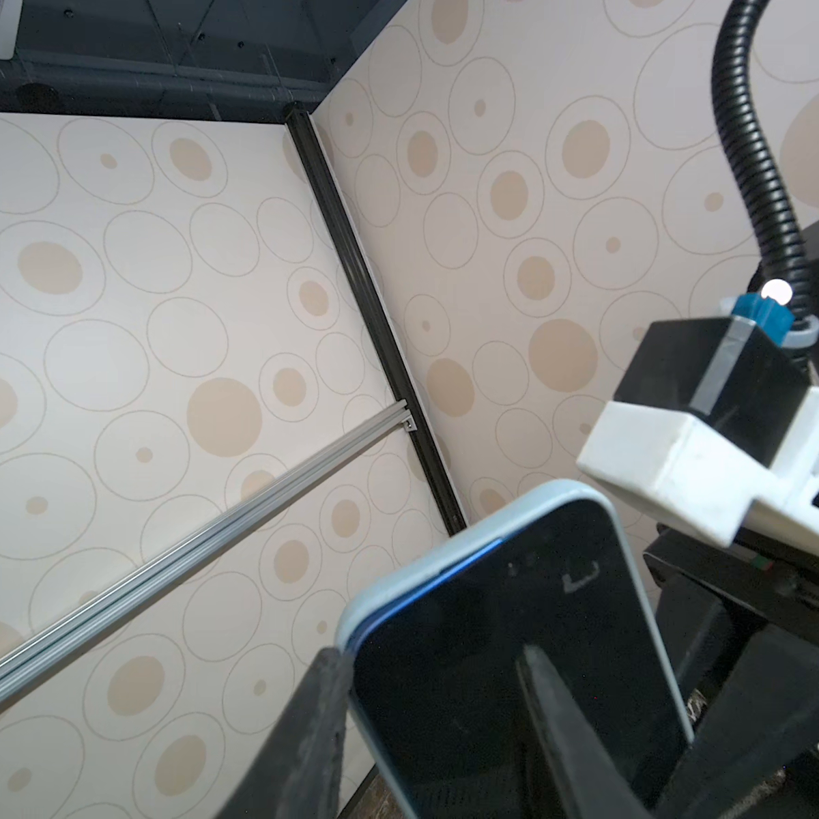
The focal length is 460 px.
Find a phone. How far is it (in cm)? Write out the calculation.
Pixel: (532, 578)
Endpoints: (360, 730), (655, 624)
Apparent size = √((655 - 360)² + (730 - 624)²) = 313 px
True size ≈ 7.8 cm
Distance from the camera = focal length × true size / apparent size = 460 × 7.8 / 313 = 11.5 cm
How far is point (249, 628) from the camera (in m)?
0.64
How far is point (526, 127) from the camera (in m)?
0.60
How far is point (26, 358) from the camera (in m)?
0.51
